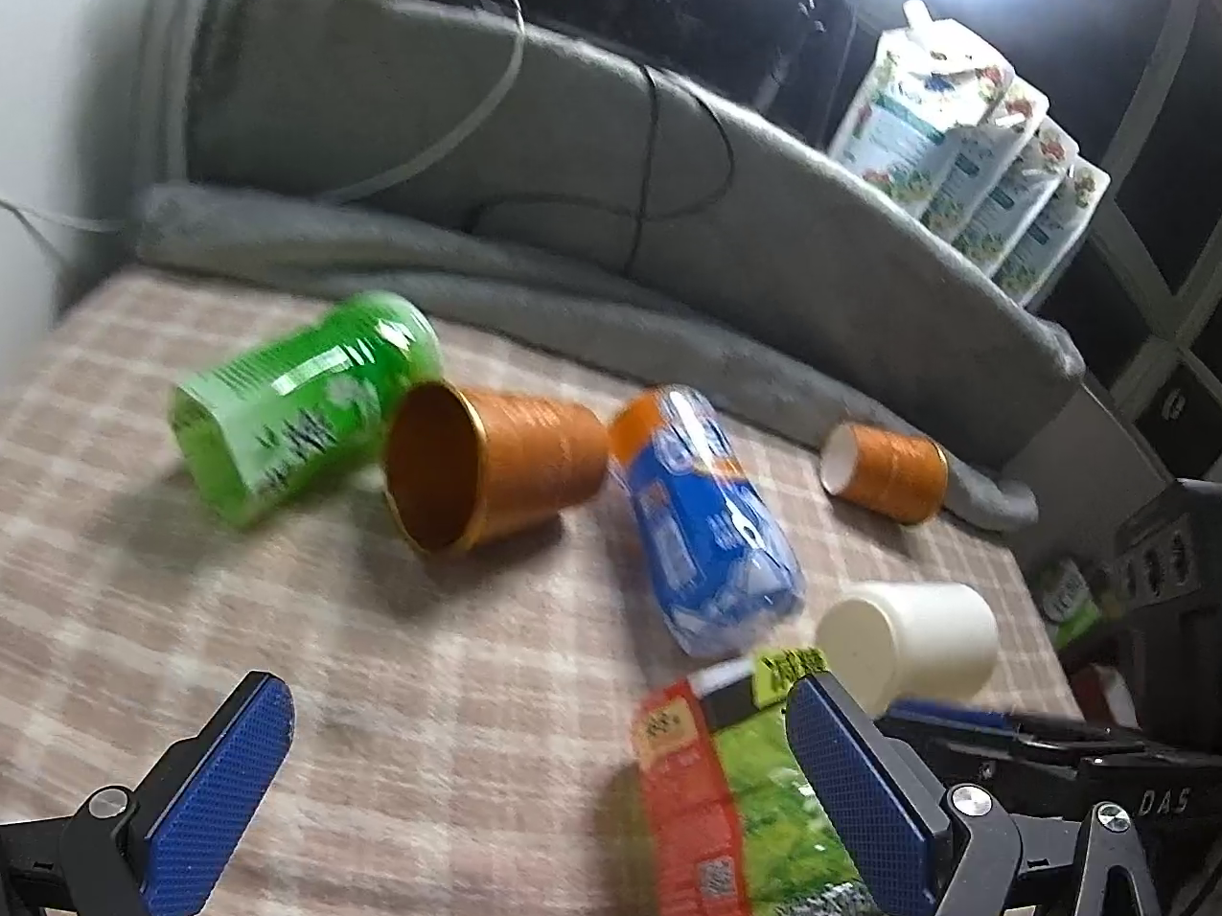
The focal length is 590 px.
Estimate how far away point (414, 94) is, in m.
0.295
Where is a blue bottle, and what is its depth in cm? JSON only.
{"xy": [702, 520], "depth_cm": 24.1}
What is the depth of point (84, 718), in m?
0.145
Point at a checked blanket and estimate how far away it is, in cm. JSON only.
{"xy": [73, 616], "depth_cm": 16.4}
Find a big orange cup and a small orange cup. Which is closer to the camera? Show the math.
Big orange cup: pixel (491, 477), depth ≈ 20.8 cm
Small orange cup: pixel (888, 471), depth ≈ 36.2 cm
Comparison: 20.8 < 36.2
Closer: big orange cup
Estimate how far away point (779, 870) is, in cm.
12.6
